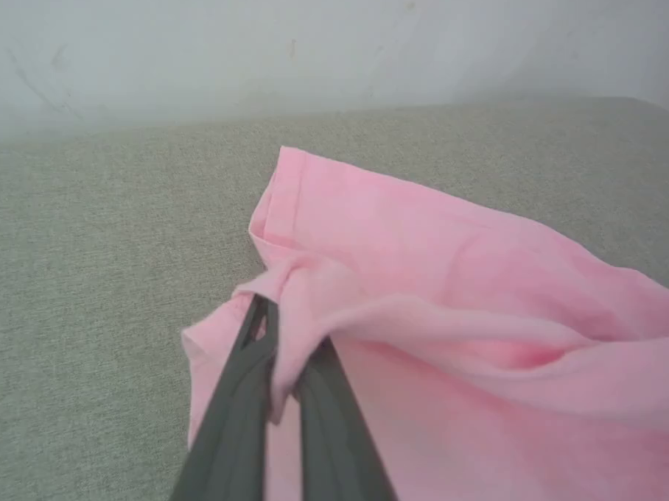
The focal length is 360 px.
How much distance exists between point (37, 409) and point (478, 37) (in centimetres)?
55.4

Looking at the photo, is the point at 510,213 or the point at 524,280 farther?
the point at 510,213

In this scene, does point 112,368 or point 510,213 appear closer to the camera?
point 112,368

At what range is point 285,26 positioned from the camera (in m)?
0.357

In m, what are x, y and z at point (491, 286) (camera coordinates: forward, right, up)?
(0.245, 0.100, -0.023)

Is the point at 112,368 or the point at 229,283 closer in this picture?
the point at 112,368

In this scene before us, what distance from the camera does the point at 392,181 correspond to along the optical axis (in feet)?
0.935

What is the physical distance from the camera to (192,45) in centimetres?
33.9

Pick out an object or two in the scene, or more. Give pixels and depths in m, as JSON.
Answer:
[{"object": "garment", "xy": [416, 226], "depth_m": 0.262}]

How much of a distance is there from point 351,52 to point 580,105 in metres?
0.284

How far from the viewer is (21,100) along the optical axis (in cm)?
32.1

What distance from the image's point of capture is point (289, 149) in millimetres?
288

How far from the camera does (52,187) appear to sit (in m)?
0.224

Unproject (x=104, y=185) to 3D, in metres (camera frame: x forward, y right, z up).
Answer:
(0.234, -0.159, 0.045)

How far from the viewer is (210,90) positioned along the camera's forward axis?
0.389 metres

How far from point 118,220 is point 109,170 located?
50 millimetres

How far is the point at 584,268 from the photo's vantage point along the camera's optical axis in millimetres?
274

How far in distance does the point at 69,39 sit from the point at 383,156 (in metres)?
0.302
